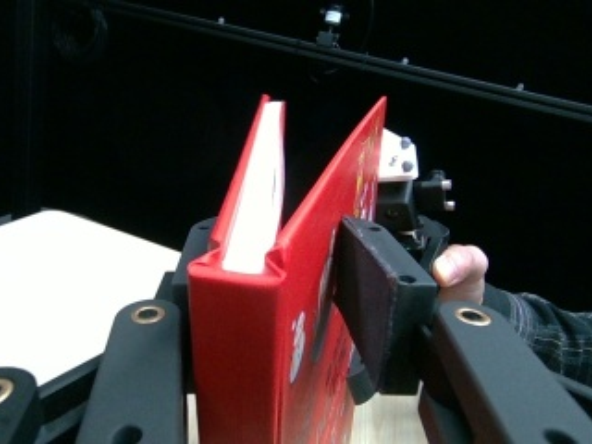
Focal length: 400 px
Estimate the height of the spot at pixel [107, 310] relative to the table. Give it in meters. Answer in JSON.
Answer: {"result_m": 0.000}
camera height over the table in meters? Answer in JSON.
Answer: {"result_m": 0.282}
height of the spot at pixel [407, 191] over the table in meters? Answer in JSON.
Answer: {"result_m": 0.236}
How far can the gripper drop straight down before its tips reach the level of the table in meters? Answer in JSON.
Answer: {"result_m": 0.239}
